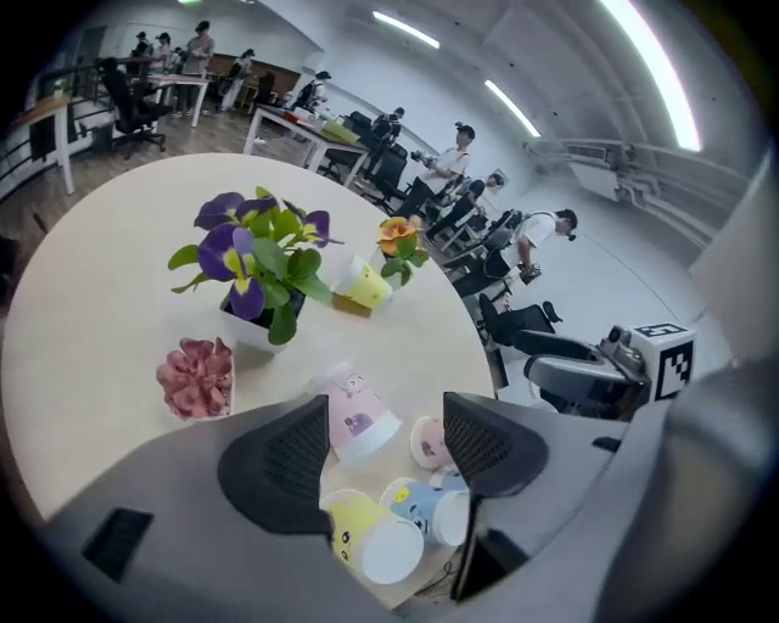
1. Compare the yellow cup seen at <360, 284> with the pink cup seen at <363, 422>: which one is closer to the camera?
the pink cup
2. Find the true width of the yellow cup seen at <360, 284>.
2.1 in
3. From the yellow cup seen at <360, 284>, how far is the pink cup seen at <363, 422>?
7.2 in
